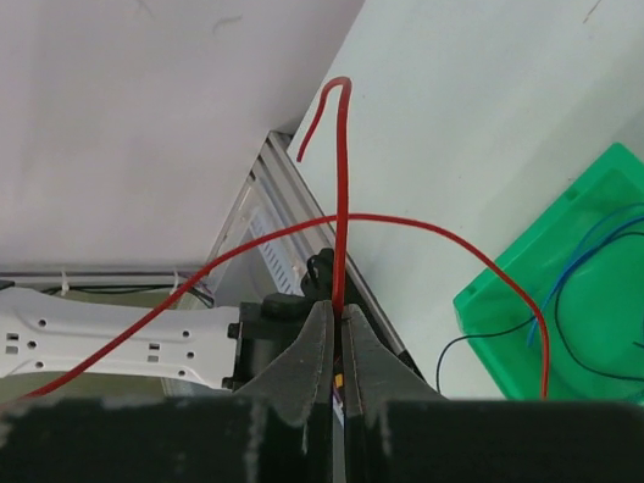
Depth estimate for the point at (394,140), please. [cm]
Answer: approx. 48.3cm
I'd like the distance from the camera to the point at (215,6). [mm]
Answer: approx. 525mm
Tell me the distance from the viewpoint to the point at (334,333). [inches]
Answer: approx. 4.5in
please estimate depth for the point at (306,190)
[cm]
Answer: approx. 60.7cm
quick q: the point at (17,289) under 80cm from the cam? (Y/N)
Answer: Y
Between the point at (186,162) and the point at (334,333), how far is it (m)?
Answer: approx. 0.593m
